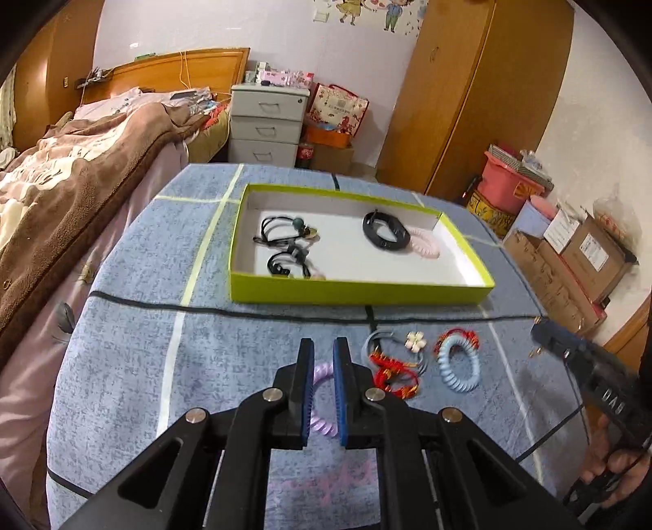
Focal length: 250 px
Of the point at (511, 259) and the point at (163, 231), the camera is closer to the point at (163, 231).
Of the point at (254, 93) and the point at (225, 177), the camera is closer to the point at (225, 177).
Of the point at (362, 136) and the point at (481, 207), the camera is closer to the point at (481, 207).
